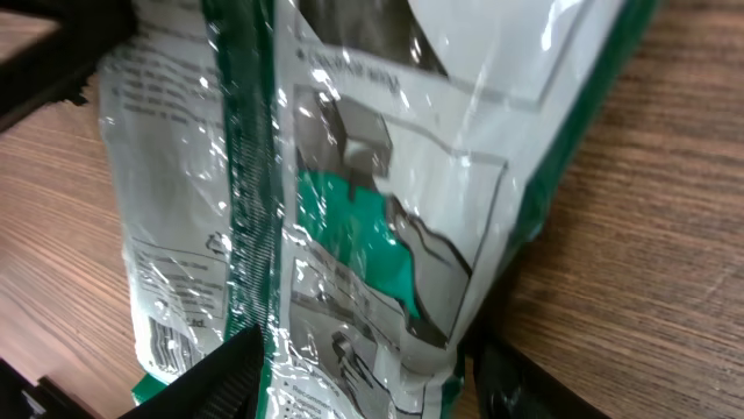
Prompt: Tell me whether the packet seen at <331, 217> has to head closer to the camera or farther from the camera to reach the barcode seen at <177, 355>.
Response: farther

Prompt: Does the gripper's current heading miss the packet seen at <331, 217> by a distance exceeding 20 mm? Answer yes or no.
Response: Yes

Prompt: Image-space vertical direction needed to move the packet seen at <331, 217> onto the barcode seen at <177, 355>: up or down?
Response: down

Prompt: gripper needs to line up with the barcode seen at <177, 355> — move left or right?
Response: left

